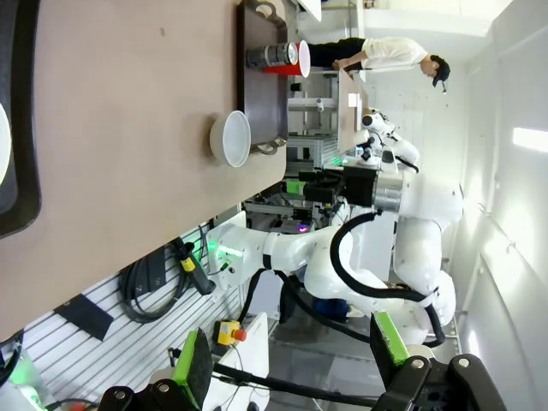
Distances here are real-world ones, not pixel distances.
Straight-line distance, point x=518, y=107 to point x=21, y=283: 12 ft.
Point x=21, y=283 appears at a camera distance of 1 ft.
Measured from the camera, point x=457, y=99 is 12 ft away.
